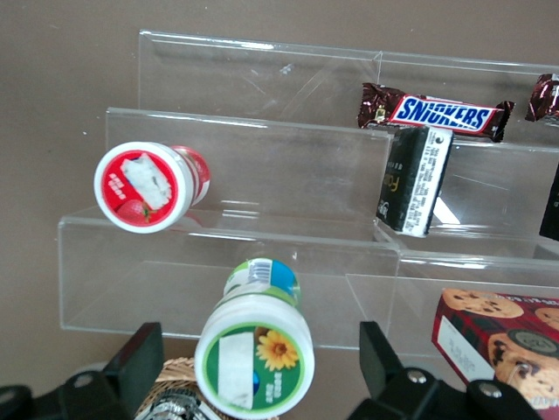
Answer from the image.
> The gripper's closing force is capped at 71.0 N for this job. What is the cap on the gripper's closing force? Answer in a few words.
71.0 N
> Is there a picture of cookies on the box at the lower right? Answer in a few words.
Yes, there is.
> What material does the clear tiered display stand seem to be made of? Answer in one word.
Plastic
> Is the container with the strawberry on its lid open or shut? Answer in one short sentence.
It is shut.
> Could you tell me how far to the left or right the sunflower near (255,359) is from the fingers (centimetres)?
0.3 to the left
